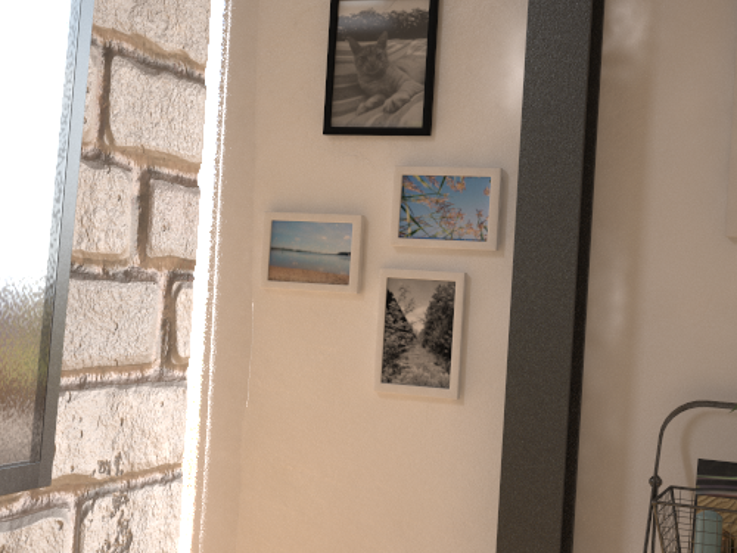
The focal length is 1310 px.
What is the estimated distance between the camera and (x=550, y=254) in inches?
107

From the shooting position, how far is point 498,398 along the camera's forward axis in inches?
115

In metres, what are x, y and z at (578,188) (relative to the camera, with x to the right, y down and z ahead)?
(0.43, -0.18, 2.70)

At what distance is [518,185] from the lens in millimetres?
2742

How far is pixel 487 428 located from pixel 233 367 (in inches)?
24.5

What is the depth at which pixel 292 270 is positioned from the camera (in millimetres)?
3083

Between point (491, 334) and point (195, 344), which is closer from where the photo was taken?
point (491, 334)

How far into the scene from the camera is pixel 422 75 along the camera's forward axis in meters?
2.99

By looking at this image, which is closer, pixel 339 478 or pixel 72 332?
pixel 72 332

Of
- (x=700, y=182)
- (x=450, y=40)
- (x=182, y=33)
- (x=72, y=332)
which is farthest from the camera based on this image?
(x=450, y=40)

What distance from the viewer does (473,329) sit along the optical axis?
9.66 ft

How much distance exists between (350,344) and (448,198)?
41 centimetres

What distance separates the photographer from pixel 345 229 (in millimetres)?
3043

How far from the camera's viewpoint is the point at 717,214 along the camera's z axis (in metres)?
2.77

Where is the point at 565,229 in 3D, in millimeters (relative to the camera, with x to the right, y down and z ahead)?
(401, -96, 2705)

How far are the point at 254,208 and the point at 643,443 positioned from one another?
1.05 metres

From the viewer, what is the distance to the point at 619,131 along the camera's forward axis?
9.33 feet

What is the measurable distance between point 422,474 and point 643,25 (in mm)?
1096

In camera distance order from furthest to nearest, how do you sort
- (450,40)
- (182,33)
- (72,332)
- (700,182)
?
(450,40) → (700,182) → (182,33) → (72,332)

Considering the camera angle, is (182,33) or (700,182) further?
(700,182)

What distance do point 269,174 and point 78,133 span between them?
248cm

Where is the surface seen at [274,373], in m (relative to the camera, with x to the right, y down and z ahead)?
(-0.22, 0.23, 3.11)

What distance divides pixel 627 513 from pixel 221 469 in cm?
94
